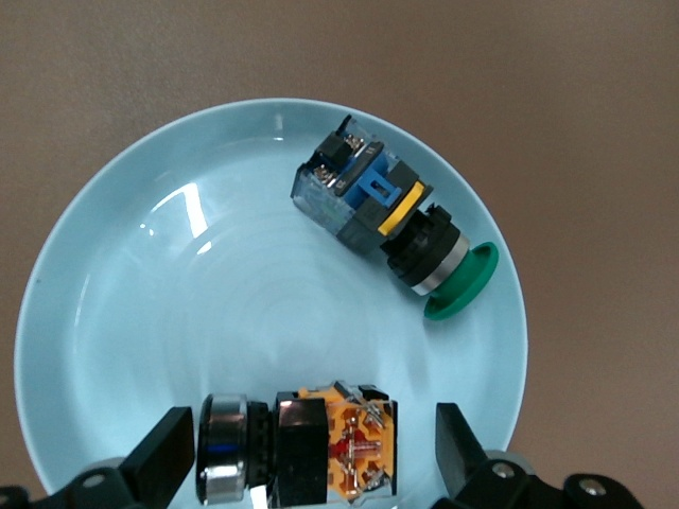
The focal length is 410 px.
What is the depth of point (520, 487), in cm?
9.9
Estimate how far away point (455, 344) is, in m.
0.176
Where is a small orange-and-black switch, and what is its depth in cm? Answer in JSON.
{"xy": [302, 449], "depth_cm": 13.6}
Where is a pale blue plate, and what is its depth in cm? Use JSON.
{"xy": [128, 308], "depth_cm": 15.7}
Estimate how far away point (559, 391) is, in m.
0.188
